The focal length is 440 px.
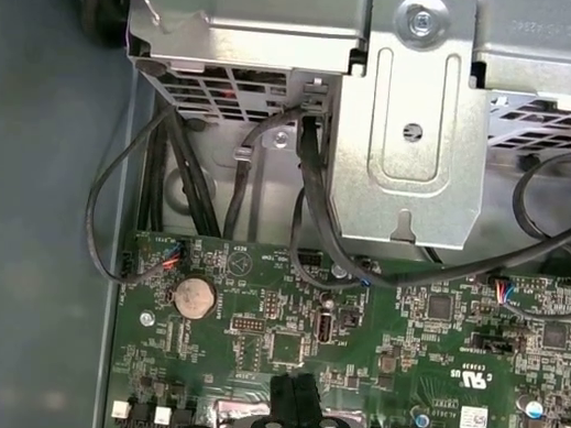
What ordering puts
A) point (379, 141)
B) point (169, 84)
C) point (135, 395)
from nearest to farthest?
point (379, 141), point (169, 84), point (135, 395)

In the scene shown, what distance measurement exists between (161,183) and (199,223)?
0.032m

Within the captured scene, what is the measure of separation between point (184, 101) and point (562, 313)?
0.697 feet

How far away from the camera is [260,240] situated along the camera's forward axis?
0.236 meters

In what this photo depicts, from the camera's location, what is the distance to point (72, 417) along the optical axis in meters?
0.188

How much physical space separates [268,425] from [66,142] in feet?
0.404

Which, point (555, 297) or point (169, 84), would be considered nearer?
point (169, 84)

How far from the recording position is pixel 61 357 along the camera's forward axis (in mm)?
173

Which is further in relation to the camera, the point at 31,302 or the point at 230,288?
the point at 230,288

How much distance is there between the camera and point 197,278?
215mm

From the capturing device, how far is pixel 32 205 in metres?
0.143

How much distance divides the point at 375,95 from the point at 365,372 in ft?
0.466

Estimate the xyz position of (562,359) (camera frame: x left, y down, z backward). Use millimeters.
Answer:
(-138, 72, -222)

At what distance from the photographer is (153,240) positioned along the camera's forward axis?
221mm

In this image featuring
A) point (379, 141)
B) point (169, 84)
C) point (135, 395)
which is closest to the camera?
point (379, 141)

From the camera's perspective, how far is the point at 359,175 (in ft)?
0.463

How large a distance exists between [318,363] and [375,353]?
0.029 metres

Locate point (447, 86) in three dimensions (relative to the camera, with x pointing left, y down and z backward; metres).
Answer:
(-0.052, -0.041, -0.142)

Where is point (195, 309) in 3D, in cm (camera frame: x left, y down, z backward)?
(4.5, 4.7, -21.4)

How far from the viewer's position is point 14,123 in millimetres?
128

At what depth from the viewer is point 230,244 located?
222 millimetres

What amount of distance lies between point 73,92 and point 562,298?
24.4 cm

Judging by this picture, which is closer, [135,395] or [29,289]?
[29,289]
